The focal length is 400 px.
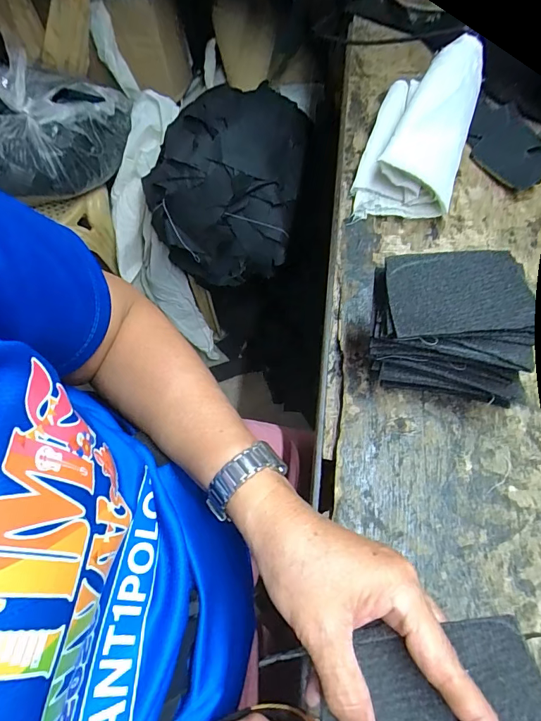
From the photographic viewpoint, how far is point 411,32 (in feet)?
1.80

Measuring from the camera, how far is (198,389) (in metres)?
0.29

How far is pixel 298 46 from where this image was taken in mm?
775

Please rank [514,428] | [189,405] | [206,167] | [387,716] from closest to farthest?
[387,716], [189,405], [514,428], [206,167]

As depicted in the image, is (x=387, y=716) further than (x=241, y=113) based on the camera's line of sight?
No

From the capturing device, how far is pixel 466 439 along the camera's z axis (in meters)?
0.36

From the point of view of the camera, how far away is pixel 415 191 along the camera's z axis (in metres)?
0.43

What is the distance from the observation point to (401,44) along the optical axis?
51.1 cm

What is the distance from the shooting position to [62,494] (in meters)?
0.17

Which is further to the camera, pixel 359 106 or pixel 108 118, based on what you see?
pixel 108 118

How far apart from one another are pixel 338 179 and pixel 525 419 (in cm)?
32.5

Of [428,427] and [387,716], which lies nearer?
[387,716]

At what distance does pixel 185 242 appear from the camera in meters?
0.82

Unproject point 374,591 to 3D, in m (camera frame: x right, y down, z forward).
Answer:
(0.053, 0.117, 0.204)

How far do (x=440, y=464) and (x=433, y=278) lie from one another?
0.16 metres

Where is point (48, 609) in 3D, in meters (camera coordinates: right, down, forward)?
(-0.084, 0.094, 0.152)

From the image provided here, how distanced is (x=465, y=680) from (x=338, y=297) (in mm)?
325

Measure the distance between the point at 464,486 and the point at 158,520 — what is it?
25.9 centimetres

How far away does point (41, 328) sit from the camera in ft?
0.73

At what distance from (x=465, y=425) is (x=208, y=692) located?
286mm

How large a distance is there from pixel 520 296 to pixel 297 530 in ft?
0.80

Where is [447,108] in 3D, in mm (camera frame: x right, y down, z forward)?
(184, -262, 419)

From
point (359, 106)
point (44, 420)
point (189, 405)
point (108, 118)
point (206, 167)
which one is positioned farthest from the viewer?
point (108, 118)
